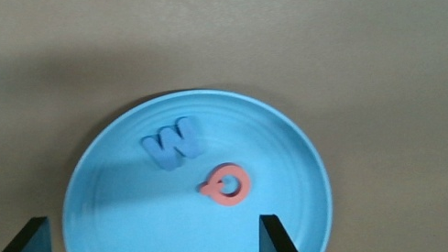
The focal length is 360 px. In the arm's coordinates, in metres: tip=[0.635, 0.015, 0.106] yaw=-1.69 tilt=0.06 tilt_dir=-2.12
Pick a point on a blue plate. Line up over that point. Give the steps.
Blue plate: pixel (151, 243)
Where the gripper would land: (155, 153)
Offset right in the image ≈ -0.005 m
Offset up in the image ≈ -0.076 m
Image right, in the arm's axes = (cos(yaw), sin(yaw)) = (cos(-1.69), sin(-1.69)) = (-0.119, -0.993)
Image up, in the arm's axes = (-sin(yaw), cos(yaw)) = (0.993, -0.119)
Move = offset right × image right + offset up × image up = -0.005 × (-0.119, -0.993) + (-0.076) × (0.993, -0.119) = (-0.075, 0.014) m
Goal = tip + move = (0.635, 0.015) + (-0.075, 0.014) = (0.560, 0.029) m
Distance to move = √((-0.075)² + 0.014²) = 0.076 m
Lined up already (within 0.02 m)? 0.076 ≥ 0.02, so no
